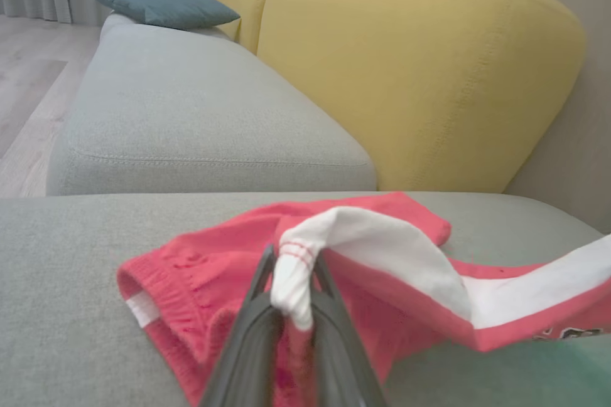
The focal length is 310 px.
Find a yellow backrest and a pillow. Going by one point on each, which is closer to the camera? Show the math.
Yellow backrest: pixel (437, 66), depth ~ 53.0 cm
Pillow: pixel (174, 7), depth ~ 124.8 cm
Comparison: 53.0 < 124.8
Closer to the camera: yellow backrest
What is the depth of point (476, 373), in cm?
20.0
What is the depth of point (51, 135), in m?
1.063
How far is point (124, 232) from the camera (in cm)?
24.5
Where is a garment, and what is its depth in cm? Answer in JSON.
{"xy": [423, 298], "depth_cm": 13.0}
